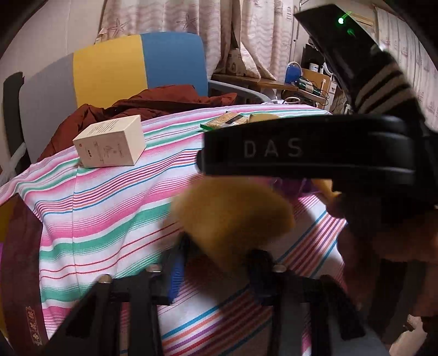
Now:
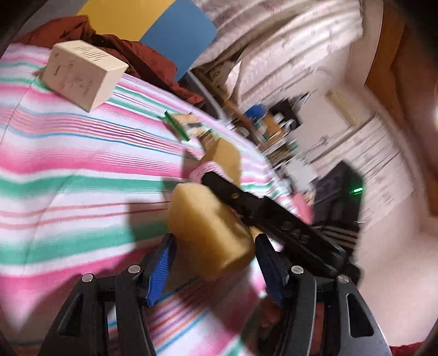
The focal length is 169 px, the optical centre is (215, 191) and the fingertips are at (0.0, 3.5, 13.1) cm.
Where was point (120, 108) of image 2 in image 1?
[160, 146]
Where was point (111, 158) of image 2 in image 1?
[166, 186]
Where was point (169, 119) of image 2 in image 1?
[208, 127]
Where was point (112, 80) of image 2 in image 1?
[134, 133]
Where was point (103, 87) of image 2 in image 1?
[129, 142]
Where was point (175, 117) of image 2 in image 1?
[211, 124]
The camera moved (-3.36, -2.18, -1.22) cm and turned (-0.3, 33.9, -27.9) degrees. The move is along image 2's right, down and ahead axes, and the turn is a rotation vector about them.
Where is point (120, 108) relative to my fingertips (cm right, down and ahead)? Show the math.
In image 1: (160, 146)
Lens distortion: too large to triangulate
Depth by eye ~ 17.3 cm
Right of the camera ~ -12.2 cm
Down from the camera ~ -10.7 cm
From the fingertips = (right, down, depth) - fingertips = (-12.2, -10.7, 17.3) - (0.0, 3.5, 13.1) = (-12.2, -14.2, 4.2) cm
If I closed now, would that point be between the fingertips? no
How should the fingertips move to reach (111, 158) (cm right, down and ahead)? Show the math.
In image 1: (166, 186)
Lens distortion: too large to triangulate
Depth by eye ~ 13.0 cm
Right of the camera ~ -9.3 cm
Down from the camera ~ -2.9 cm
From the fingertips = (right, down, depth) - fingertips = (-9.3, -2.9, 13.0) - (0.0, 3.5, 13.1) = (-9.3, -6.4, -0.1) cm
If I closed now, would that point be between the fingertips? no
